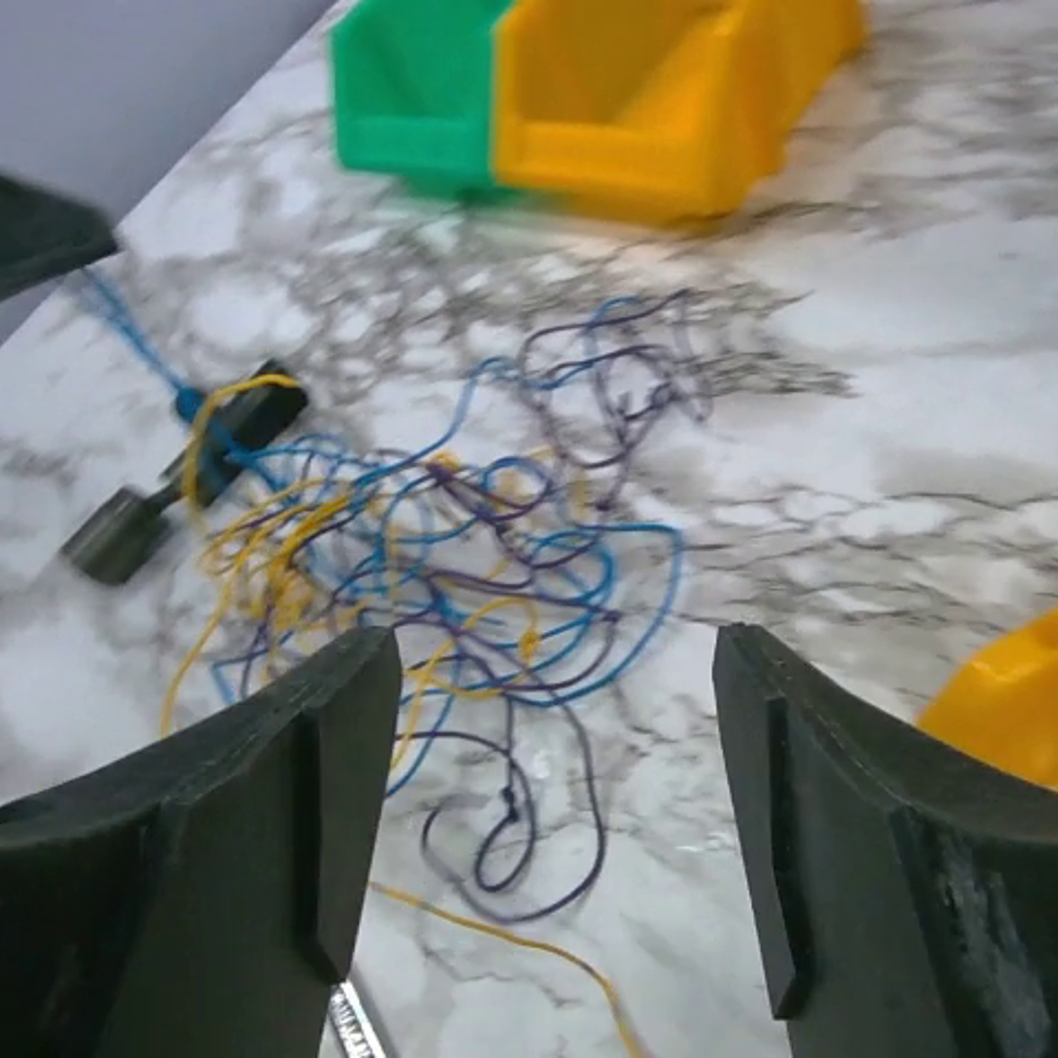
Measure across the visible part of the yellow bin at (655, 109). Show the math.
Actual size ≈ 14.3 cm
Opposite edges: (494, 108), (805, 108)
Size in the image = 805 - 494 = 311 px
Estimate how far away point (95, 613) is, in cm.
39.0
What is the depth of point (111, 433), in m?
0.466
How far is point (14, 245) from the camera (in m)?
0.240
